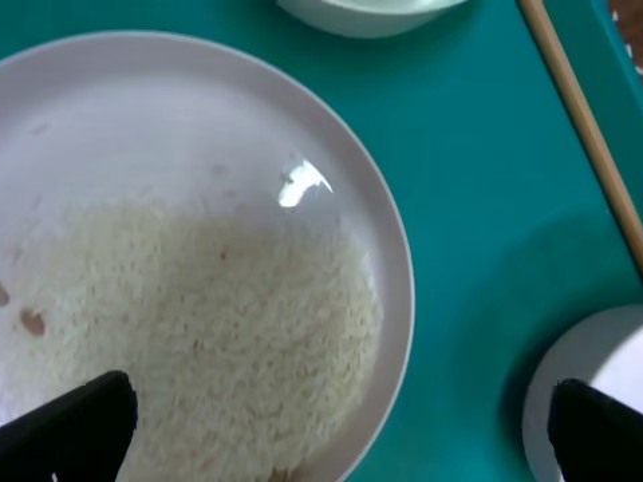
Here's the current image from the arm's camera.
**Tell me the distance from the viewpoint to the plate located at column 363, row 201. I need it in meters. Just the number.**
0.169

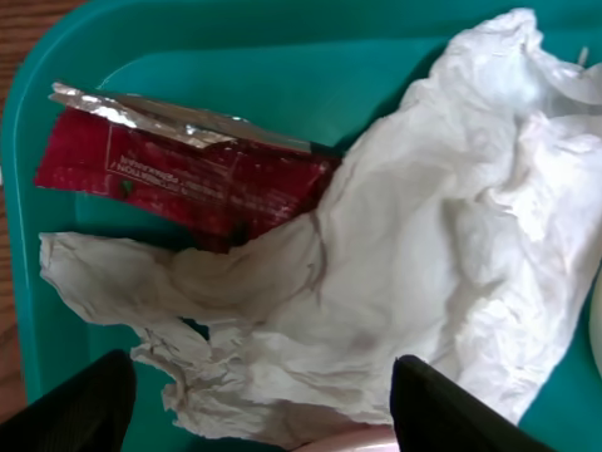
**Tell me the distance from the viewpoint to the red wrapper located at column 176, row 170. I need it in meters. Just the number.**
0.105

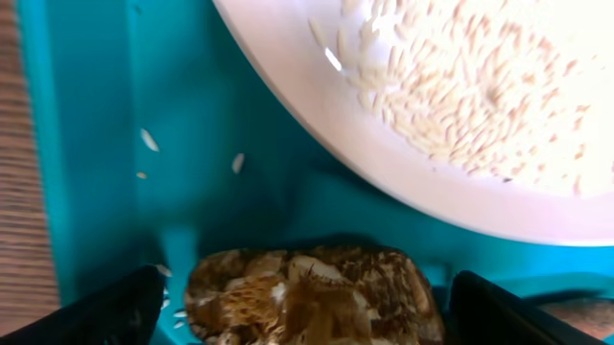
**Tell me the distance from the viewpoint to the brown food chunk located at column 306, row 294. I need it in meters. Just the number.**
0.081

